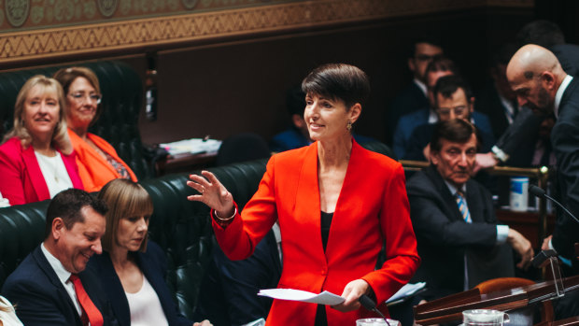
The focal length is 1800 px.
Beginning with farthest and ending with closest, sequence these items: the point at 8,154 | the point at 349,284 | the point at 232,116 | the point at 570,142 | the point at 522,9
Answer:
the point at 522,9, the point at 232,116, the point at 8,154, the point at 570,142, the point at 349,284

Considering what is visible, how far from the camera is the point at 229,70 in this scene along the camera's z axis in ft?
41.1

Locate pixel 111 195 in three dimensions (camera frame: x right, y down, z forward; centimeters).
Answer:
(-68, 12, 683)

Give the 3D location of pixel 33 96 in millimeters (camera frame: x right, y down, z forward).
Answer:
(-1190, -308, 8336)

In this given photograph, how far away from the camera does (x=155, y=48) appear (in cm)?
1134

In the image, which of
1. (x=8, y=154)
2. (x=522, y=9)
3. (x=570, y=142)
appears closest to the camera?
(x=570, y=142)

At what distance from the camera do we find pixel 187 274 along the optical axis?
25.6 feet

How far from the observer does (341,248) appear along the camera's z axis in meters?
4.95

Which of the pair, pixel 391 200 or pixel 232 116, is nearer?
pixel 391 200

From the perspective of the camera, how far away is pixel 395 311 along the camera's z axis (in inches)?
295

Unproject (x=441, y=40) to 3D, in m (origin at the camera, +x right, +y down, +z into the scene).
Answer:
(1.36, -1.10, 16.08)

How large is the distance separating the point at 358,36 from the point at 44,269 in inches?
347

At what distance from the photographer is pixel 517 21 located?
16.6 m

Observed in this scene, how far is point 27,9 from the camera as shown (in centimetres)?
975

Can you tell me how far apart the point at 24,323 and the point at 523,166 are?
19.6ft

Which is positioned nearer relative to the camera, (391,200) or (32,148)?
(391,200)

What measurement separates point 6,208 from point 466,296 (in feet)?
7.43

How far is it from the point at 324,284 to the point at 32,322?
122 centimetres

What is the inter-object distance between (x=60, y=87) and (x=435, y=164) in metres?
1.84

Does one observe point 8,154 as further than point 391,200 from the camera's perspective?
Yes

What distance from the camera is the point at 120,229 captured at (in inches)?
265

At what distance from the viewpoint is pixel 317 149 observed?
518cm

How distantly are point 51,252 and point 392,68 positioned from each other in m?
9.50
